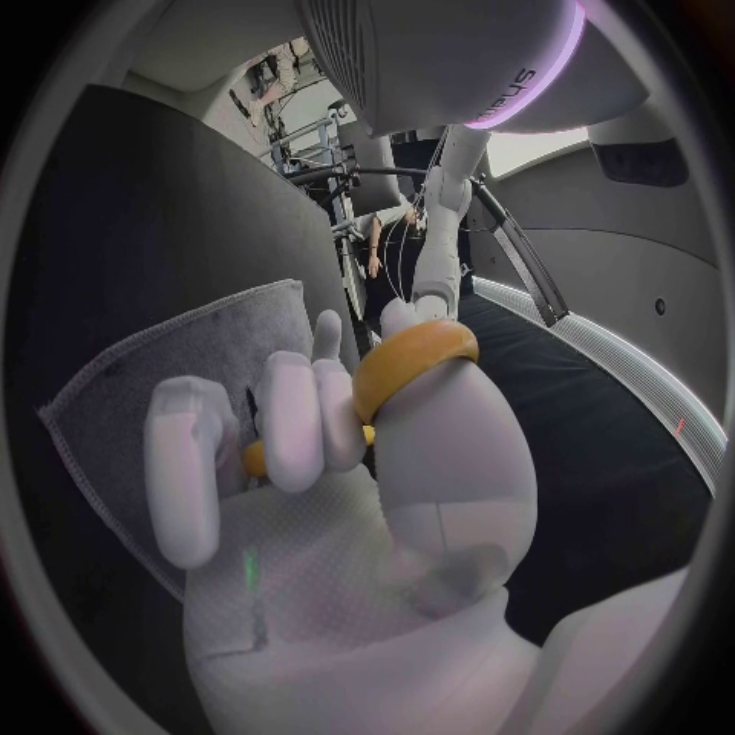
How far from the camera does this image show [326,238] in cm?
58.1

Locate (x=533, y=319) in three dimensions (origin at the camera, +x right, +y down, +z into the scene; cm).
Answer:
(165.7, -37.4, 156.5)

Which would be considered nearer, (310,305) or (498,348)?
(310,305)

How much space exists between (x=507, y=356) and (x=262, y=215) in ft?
5.700

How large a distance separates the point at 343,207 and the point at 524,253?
119.8cm

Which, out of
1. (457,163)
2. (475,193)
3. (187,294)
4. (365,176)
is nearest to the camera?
(187,294)

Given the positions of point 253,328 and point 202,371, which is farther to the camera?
point 253,328

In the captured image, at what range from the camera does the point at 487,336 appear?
5.539 ft

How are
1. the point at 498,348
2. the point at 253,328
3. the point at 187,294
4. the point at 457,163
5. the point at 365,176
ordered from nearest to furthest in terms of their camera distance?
the point at 187,294, the point at 253,328, the point at 457,163, the point at 365,176, the point at 498,348

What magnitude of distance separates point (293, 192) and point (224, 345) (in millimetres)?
330

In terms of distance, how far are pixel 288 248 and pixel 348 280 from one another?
5.398 ft

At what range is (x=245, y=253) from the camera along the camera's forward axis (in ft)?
0.622

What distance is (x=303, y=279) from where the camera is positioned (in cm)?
35.4

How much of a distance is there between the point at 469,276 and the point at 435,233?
9.267ft

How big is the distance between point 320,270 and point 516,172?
2.109 m

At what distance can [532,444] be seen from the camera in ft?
2.657

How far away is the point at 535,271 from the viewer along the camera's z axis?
552 millimetres

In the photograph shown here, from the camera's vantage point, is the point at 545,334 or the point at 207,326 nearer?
the point at 207,326

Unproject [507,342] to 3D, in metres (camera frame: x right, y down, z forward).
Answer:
(1.264, -0.176, 1.526)

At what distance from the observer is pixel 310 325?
1.124ft

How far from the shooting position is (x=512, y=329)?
5.354ft

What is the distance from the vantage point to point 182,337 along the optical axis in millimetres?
106

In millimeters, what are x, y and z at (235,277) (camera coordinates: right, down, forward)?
(-124, -70, 172)
